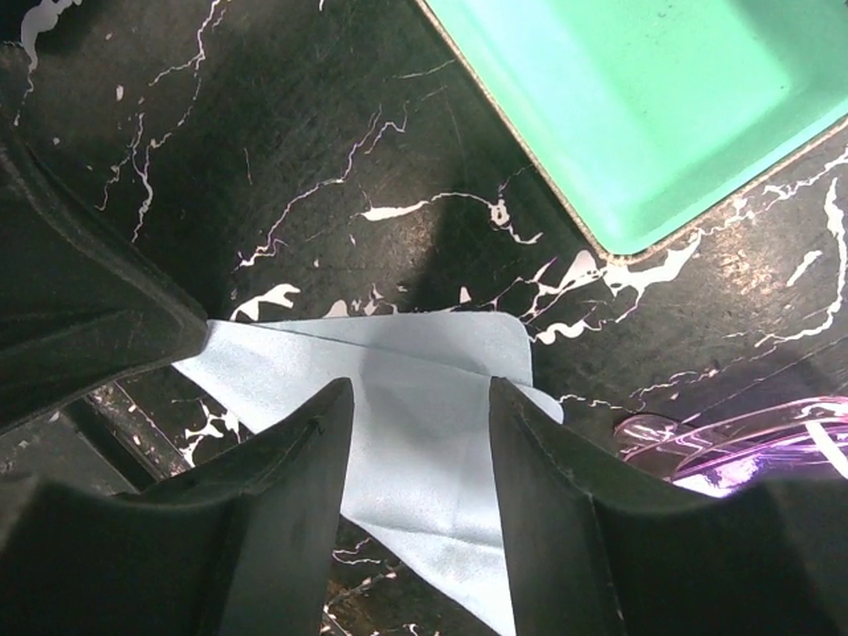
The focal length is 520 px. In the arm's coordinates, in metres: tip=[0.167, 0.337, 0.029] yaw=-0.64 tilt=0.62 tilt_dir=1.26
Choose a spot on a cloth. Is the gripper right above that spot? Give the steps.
Cloth: pixel (419, 486)
Where the gripper would land: (430, 374)
Gap right in the picture ≈ -0.003 m
Gap up in the picture ≈ -0.041 m
Picture right, in the arm's axes = (cos(yaw), sin(yaw)) = (cos(-0.64), sin(-0.64)) = (0.802, -0.597)
Picture up, in the arm's axes = (-sin(yaw), cos(yaw)) = (0.597, 0.802)
Move = gap right × picture right + gap up × picture up = -0.003 × (0.802, -0.597) + (-0.041) × (0.597, 0.802) = (-0.027, -0.031) m
Goal = tip + move = (0.167, 0.337) + (-0.027, -0.031) = (0.140, 0.306) m
Length of the move = √((-0.027)² + (-0.031)²) = 0.041 m
Lined up (within 0.02 m)? 0.041 ≥ 0.02, so no
